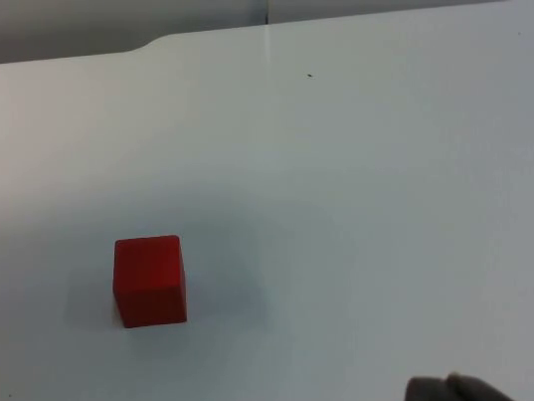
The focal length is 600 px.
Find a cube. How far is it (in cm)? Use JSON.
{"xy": [148, 288], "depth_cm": 43.2}
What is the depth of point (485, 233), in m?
0.506
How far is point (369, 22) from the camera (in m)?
0.734
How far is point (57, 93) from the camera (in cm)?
68.2
